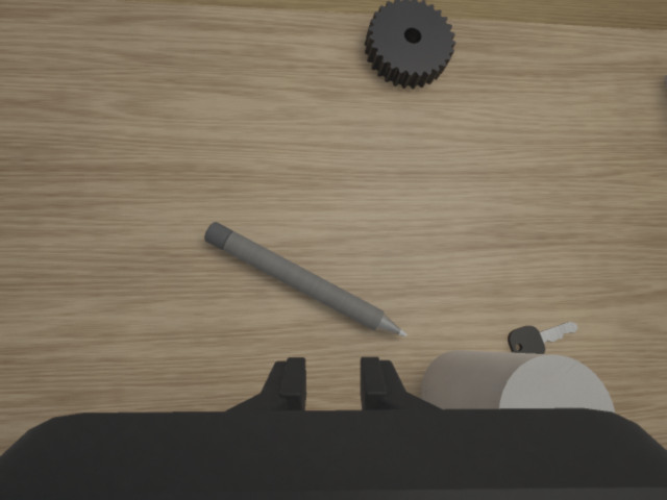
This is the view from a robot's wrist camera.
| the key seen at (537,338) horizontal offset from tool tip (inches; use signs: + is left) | -4 |
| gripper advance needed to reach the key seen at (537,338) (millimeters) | 94 |
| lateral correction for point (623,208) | right |
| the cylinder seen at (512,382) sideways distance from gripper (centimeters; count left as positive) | -6 |
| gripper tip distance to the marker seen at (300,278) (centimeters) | 9 |
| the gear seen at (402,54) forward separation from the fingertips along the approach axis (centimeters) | 15 |
